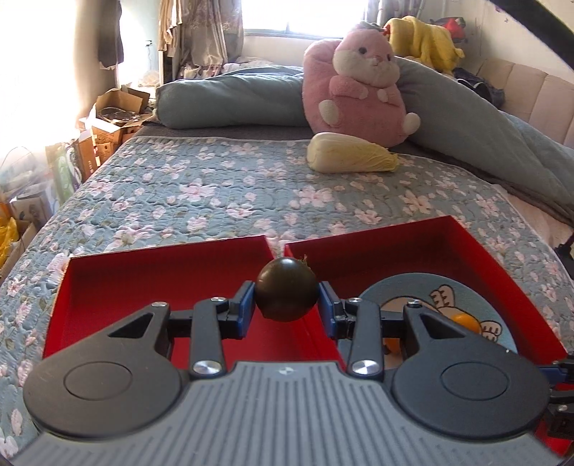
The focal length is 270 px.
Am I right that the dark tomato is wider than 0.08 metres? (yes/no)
no
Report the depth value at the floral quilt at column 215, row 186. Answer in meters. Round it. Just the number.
0.45
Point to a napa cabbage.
column 350, row 158
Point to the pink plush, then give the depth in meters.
column 355, row 86, 0.59 metres
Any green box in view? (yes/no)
no
